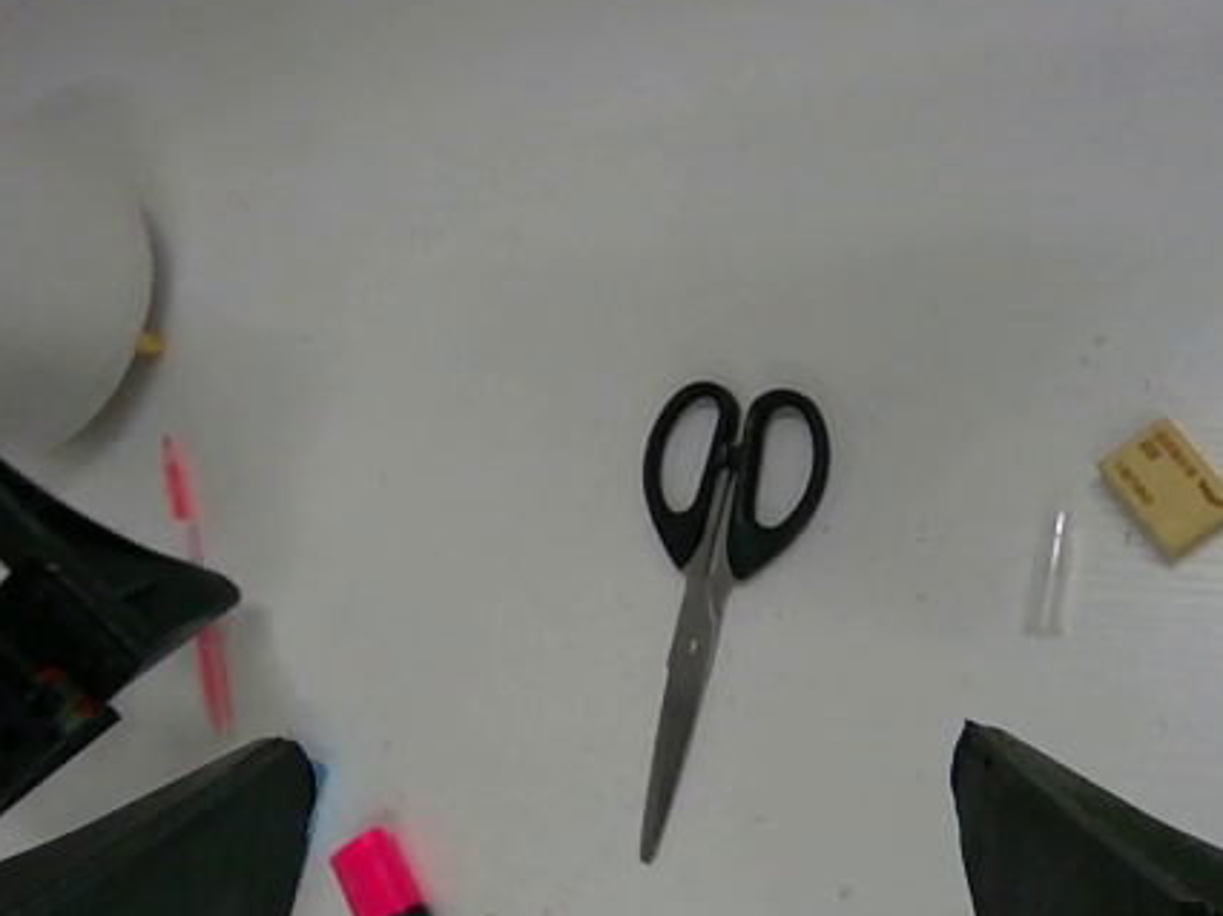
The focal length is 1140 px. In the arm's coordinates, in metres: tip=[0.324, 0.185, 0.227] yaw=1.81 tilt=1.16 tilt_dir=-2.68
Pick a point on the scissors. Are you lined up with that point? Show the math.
Scissors: at (716, 538)
Where the gripper would land, going straight down: (978, 821)
Offset right in the image ≈ -0.075 m
Offset up in the image ≈ 0.092 m
Image right, in the arm's axes = (cos(yaw), sin(yaw)) = (cos(1.81), sin(1.81)) = (-0.237, 0.972)
Image up, in the arm's axes = (-sin(yaw), cos(yaw)) = (-0.972, -0.237)
Move = offset right * image right + offset up * image up = -0.075 * (-0.237, 0.972) + 0.092 * (-0.972, -0.237) = (-0.072, -0.095) m
Goal = tip + move = (0.324, 0.185) + (-0.072, -0.095) = (0.252, 0.090) m
Distance to move = sqrt((-0.072)^2 + (-0.095)^2) = 0.119 m
Lined up (within 0.02 m)? 0.119 >= 0.02, so no
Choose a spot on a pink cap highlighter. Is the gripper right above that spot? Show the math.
Pink cap highlighter: at (371, 874)
Where the gripper would land, going straight down: (978, 821)
Offset right in the image ≈ -0.208 m
Offset up in the image ≈ -0.012 m
Image right, in the arm's axes = (cos(yaw), sin(yaw)) = (cos(1.81), sin(1.81)) = (-0.237, 0.972)
Image up, in the arm's axes = (-sin(yaw), cos(yaw)) = (-0.972, -0.237)
Move = offset right * image right + offset up * image up = -0.208 * (-0.237, 0.972) + (-0.012) * (-0.972, -0.237) = (0.061, -0.199) m
Goal = tip + move = (0.324, 0.185) + (0.061, -0.199) = (0.385, -0.014) m
Distance to move = sqrt(0.061^2 + (-0.199)^2) = 0.208 m
Lined up (within 0.02 m)? 0.208 >= 0.02, so no
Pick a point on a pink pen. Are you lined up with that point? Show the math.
Pink pen: at (213, 676)
Where the gripper would land, going straight down: (978, 821)
Offset right in the image ≈ -0.305 m
Offset up in the image ≈ 0.068 m
Image right, in the arm's axes = (cos(yaw), sin(yaw)) = (cos(1.81), sin(1.81)) = (-0.237, 0.972)
Image up, in the arm's axes = (-sin(yaw), cos(yaw)) = (-0.972, -0.237)
Move = offset right * image right + offset up * image up = -0.305 * (-0.237, 0.972) + 0.068 * (-0.972, -0.237) = (0.006, -0.313) m
Goal = tip + move = (0.324, 0.185) + (0.006, -0.313) = (0.330, -0.128) m
Distance to move = sqrt(0.006^2 + (-0.313)^2) = 0.313 m
Lined up (within 0.02 m)? 0.313 >= 0.02, so no
